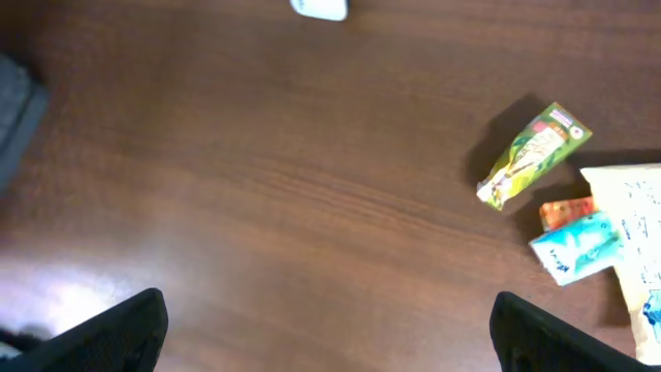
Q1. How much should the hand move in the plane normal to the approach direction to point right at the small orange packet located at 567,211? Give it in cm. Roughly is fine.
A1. right 27 and down 11

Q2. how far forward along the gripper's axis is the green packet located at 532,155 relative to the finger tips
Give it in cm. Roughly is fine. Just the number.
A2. 29

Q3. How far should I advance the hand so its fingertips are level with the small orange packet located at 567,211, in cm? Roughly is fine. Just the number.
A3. 26

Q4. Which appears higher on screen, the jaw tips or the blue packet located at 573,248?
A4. the blue packet located at 573,248

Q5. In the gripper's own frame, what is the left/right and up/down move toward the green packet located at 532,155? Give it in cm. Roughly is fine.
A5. right 23 and down 5

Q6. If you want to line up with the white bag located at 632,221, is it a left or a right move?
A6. right

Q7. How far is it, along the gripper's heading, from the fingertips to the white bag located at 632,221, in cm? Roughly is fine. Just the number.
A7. 23

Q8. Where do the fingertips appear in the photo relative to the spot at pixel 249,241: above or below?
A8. below

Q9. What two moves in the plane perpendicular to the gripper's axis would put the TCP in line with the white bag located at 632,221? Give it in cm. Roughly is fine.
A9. right 32 and down 11

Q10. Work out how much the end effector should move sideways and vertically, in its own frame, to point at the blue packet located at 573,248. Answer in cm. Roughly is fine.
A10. right 26 and down 13

